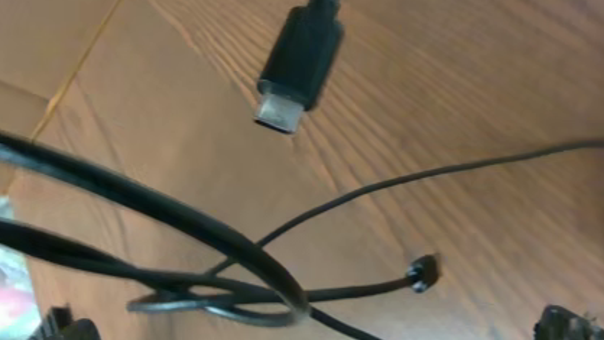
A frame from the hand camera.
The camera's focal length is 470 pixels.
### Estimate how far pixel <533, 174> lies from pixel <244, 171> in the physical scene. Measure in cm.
28.1 centimeters

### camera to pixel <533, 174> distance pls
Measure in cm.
32.0 centimeters

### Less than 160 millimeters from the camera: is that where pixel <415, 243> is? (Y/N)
N

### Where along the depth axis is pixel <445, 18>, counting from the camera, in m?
0.398 meters

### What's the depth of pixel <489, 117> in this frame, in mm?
351 millimeters

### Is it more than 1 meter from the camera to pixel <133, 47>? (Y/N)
N

